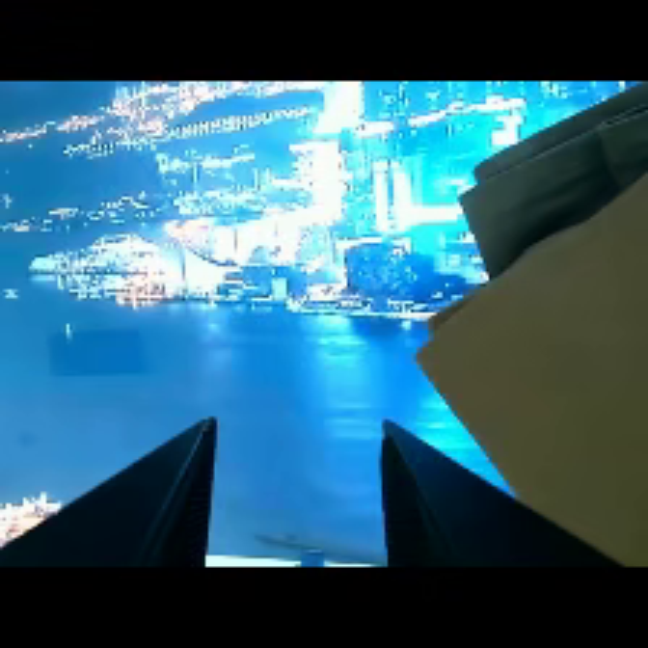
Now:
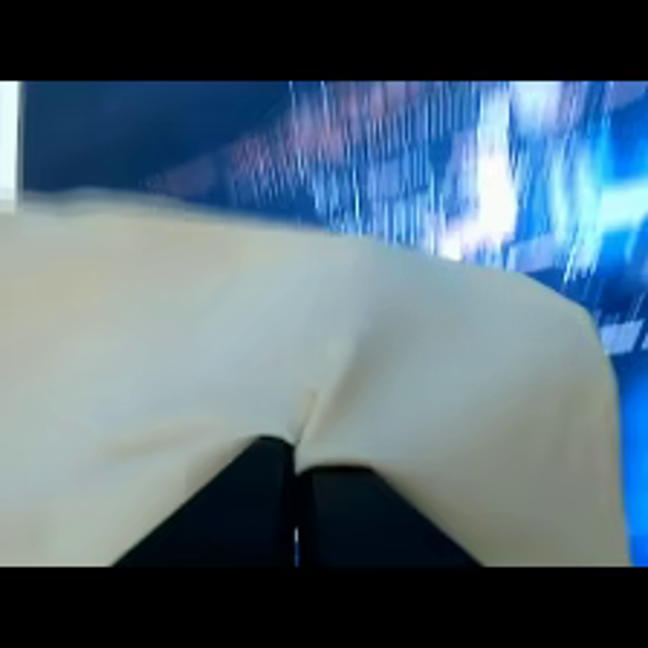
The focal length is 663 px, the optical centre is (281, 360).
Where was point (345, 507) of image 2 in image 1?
on the gripper
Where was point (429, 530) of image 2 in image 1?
on the gripper
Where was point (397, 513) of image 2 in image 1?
on the gripper
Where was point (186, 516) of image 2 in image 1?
on the gripper
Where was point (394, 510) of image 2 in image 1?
on the gripper
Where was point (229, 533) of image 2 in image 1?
on the gripper
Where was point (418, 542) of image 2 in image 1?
on the gripper
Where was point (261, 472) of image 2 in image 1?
on the gripper
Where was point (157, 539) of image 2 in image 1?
on the gripper
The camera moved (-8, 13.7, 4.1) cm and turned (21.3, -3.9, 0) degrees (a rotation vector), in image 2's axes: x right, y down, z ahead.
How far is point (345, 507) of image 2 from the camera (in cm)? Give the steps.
Match in image 1: it moves with the camera, so can't triangulate
Depth by eye ≈ 11.7 cm
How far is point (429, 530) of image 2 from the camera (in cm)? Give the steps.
Match in image 1: it moves with the camera, so can't triangulate
Depth by eye ≈ 10.8 cm
